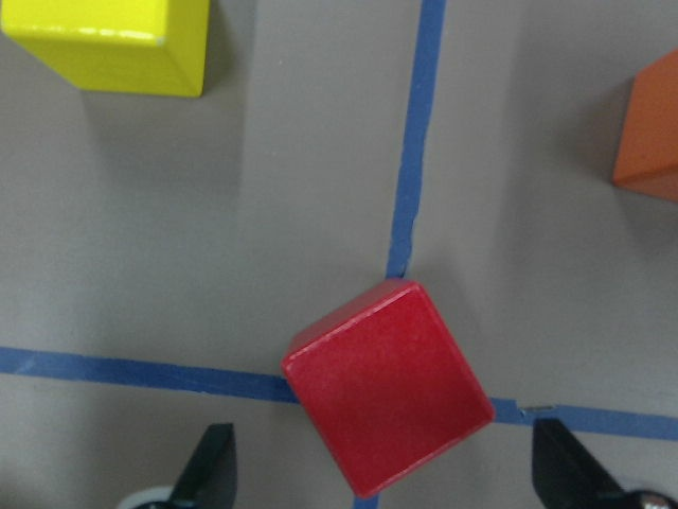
camera-to-spot at pixel column 392, row 189 distance: 196 mm
distance camera to the spot at pixel column 643, row 244: 201 mm
lens-to-spot at pixel column 2, row 91 distance: 190 mm
distance from camera to the spot at pixel column 654, row 435: 200 mm
the spot at pixel column 38, row 471 depth from viewpoint: 189 mm
the spot at pixel column 331, row 463 to the spot at pixel column 643, row 244 straight line: 155 mm
nearer item, the spot at pixel column 396, row 351 vs the spot at pixel column 331, row 463: the spot at pixel column 396, row 351
